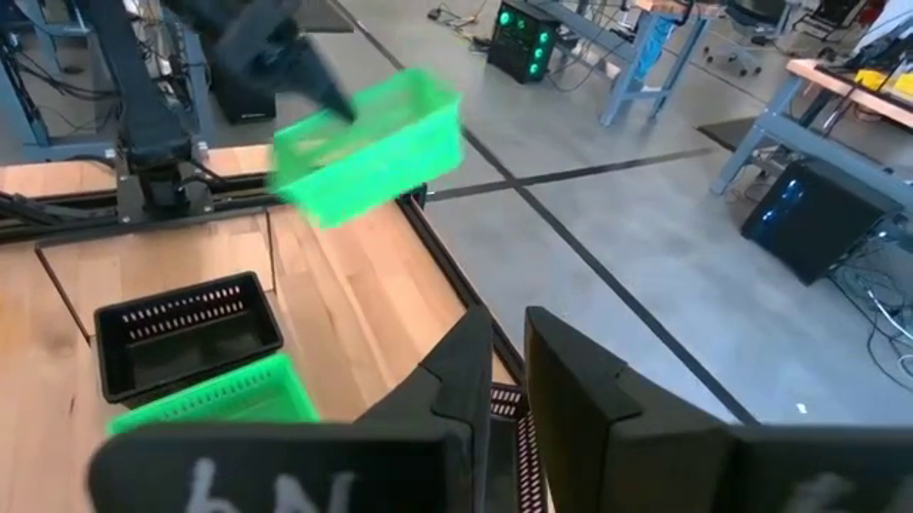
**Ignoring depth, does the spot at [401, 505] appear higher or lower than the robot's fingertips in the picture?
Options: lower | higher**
lower

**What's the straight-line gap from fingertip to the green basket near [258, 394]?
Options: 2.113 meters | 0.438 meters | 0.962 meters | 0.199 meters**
0.438 meters

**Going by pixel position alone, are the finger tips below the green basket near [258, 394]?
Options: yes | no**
no

